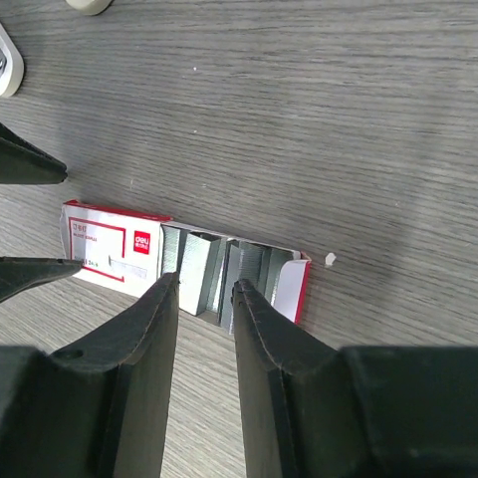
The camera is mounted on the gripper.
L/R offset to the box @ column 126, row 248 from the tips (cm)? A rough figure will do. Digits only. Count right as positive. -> -4
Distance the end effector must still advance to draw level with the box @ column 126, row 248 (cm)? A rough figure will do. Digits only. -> 3
